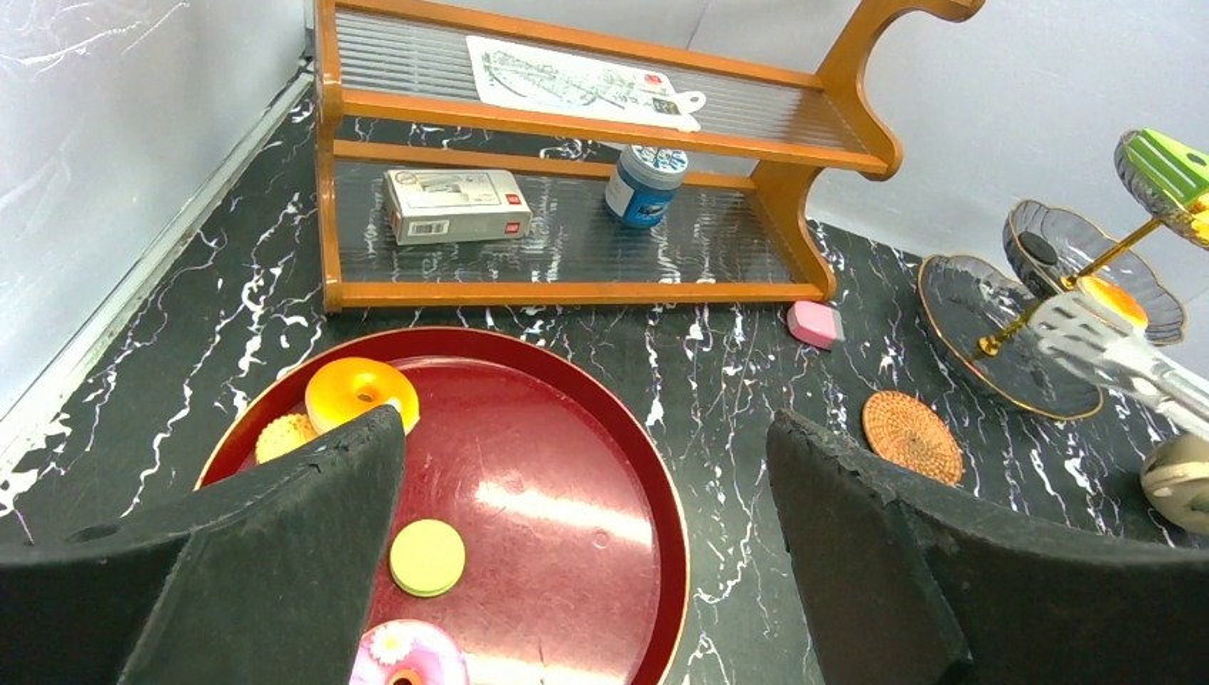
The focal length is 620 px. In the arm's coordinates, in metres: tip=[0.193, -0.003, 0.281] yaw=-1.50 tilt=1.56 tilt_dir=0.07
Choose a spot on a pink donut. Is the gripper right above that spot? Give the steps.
Pink donut: pixel (409, 655)
Where the gripper would land: (442, 648)
Gap right in the picture ≈ -0.016 m
Gap up in the picture ≈ -0.006 m
Picture right, in the arm's axes = (cos(yaw), sin(yaw)) = (cos(-1.50), sin(-1.50)) = (0.071, -0.997)
Picture up, in the arm's axes = (-sin(yaw), cos(yaw)) = (0.997, 0.071)
Move = gap right × picture right + gap up × picture up = -0.016 × (0.071, -0.997) + (-0.006) × (0.997, 0.071) = (-0.007, 0.016) m
Target = tip + move = (0.193, -0.003) + (-0.007, 0.016) = (0.186, 0.013) m
Length of the move = √((-0.007)² + 0.016²) = 0.017 m
Lined up (within 0.02 m)? 0.017 < 0.02, so yes
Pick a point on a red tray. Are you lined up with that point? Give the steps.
Red tray: pixel (535, 464)
Where the gripper would land: (442, 648)
Gap right in the picture ≈ 0.050 m
Gap up in the picture ≈ 0.132 m
Picture right, in the arm's axes = (cos(yaw), sin(yaw)) = (cos(-1.50), sin(-1.50)) = (0.071, -0.997)
Picture up, in the arm's axes = (-sin(yaw), cos(yaw)) = (0.997, 0.071)
Move = gap right × picture right + gap up × picture up = 0.050 × (0.071, -0.997) + 0.132 × (0.997, 0.071) = (0.135, -0.040) m
Target = tip + move = (0.193, -0.003) + (0.135, -0.040) = (0.328, -0.043) m
Length of the move = √(0.135² + (-0.040)²) = 0.141 m
Lined up (within 0.02 m)? 0.141 ≥ 0.02, so no
